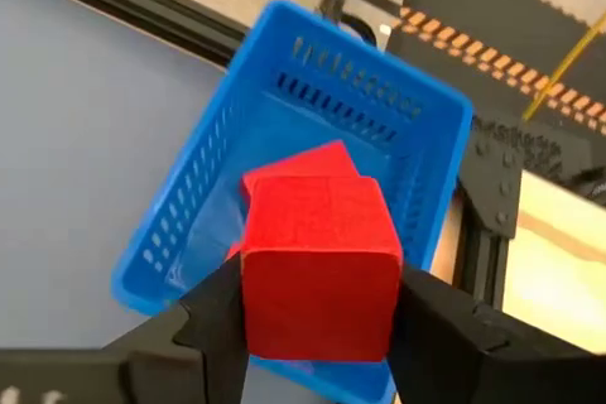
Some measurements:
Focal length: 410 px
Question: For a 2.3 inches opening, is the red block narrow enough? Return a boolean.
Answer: true

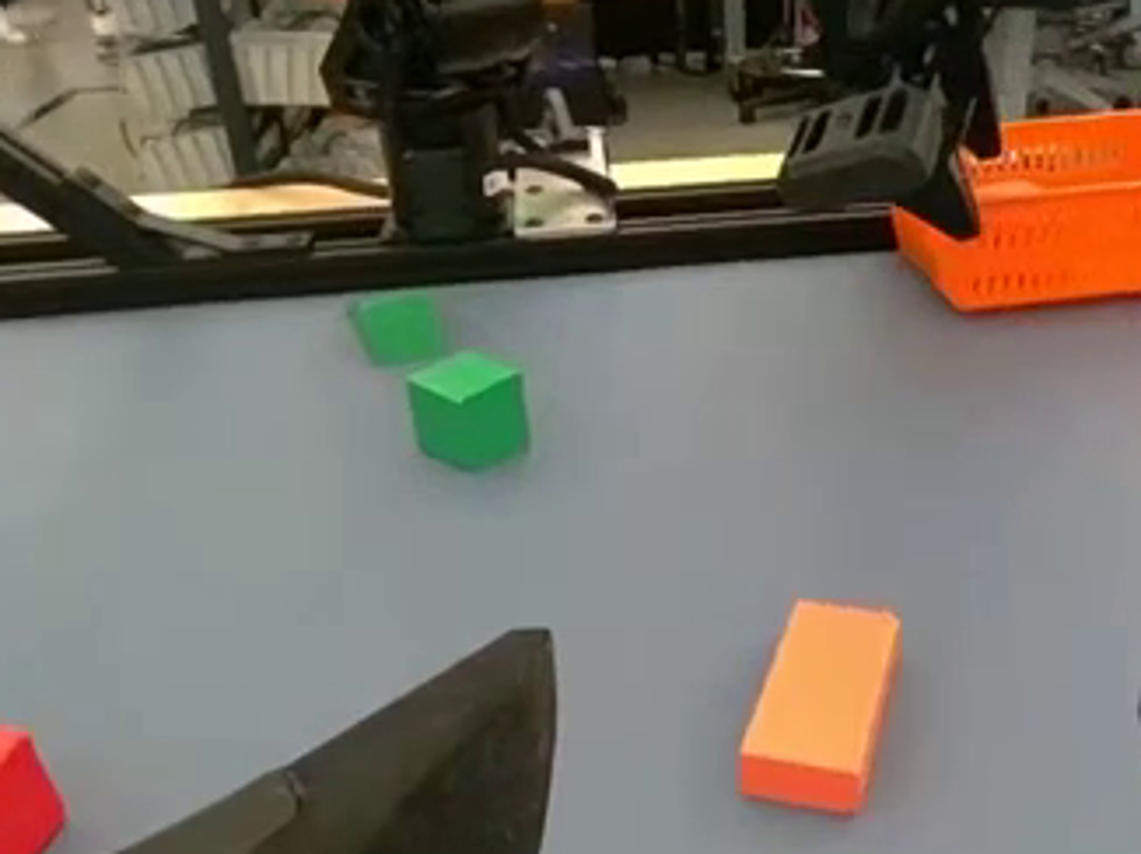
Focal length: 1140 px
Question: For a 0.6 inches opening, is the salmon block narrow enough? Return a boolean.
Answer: false

